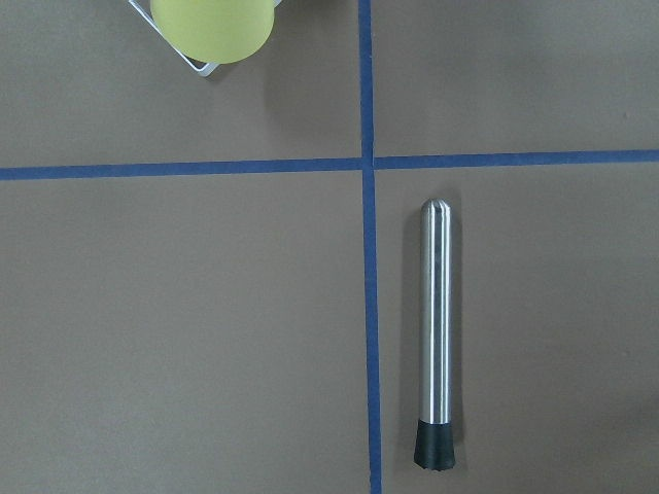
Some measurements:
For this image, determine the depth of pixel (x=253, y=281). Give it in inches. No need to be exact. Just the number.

15

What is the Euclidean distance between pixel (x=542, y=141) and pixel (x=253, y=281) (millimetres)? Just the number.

255

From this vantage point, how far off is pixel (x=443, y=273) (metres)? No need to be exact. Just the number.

0.37

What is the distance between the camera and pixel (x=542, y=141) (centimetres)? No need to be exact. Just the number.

38

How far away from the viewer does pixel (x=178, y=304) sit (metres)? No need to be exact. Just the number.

0.39

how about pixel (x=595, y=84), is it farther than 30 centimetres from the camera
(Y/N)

Y

